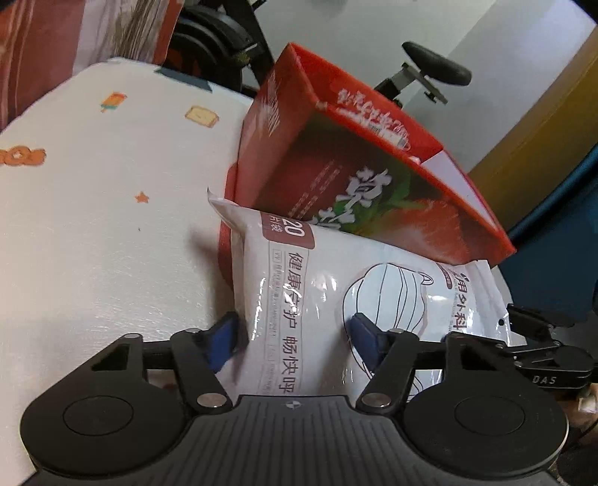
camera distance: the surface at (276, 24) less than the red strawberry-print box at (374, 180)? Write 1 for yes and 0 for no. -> 0
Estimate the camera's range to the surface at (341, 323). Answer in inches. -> 5.6 inches
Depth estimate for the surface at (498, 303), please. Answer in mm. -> 221 millimeters
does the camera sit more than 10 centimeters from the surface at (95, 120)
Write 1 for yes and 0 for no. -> 1
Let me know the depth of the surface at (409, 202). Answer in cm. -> 19.5 centimeters
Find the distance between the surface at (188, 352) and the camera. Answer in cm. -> 8.4 centimeters
